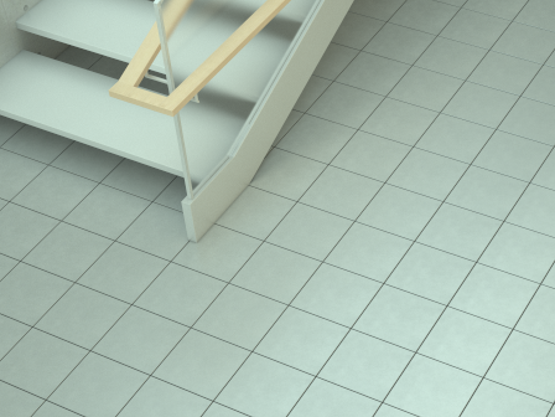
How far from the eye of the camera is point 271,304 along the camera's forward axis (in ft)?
16.1

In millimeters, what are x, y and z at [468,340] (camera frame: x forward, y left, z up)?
(4649, -842, -562)

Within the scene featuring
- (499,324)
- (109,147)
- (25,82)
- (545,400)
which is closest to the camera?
(545,400)

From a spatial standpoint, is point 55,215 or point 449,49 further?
point 449,49

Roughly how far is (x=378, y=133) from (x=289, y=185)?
2.00 feet

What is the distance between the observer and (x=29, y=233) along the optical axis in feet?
17.7

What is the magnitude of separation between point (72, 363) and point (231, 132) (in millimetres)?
1369

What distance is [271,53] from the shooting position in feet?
18.0

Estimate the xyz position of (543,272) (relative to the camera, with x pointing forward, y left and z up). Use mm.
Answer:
(4954, -1232, -284)

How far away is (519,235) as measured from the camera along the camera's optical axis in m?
5.16

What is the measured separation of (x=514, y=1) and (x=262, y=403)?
3.35 m

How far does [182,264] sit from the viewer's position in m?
5.15

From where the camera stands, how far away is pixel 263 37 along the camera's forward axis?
5.38m

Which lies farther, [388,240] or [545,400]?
[388,240]

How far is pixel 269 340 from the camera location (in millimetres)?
4731

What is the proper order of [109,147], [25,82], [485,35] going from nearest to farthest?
[109,147]
[25,82]
[485,35]

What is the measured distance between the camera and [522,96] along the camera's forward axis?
19.7 ft

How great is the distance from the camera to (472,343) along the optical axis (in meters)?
4.64

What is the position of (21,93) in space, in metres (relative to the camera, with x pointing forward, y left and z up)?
(5.99, 1.32, 0.55)

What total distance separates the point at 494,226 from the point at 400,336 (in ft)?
2.83

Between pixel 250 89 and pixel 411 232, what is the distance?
1.02m

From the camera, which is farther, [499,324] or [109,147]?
[109,147]

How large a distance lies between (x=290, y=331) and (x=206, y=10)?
54.1 inches
